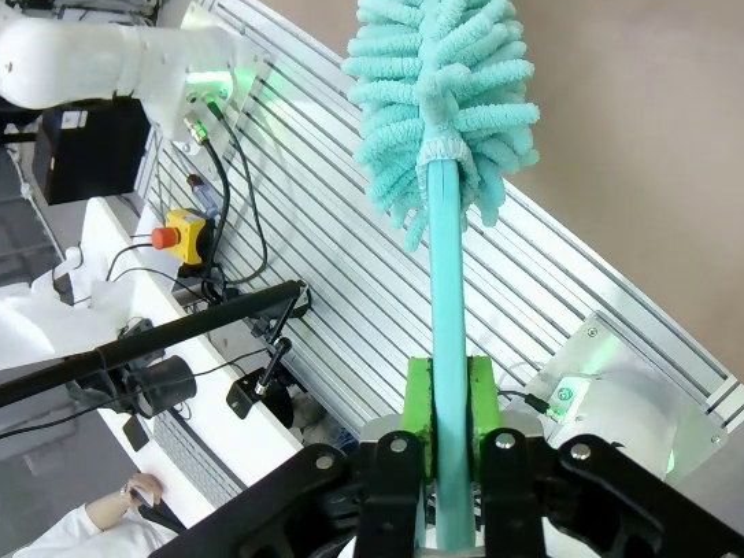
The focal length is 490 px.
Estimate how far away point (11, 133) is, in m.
2.026
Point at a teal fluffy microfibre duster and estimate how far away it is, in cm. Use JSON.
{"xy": [436, 61], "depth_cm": 14.1}
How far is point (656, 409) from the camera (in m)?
0.487
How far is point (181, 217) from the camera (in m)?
0.784
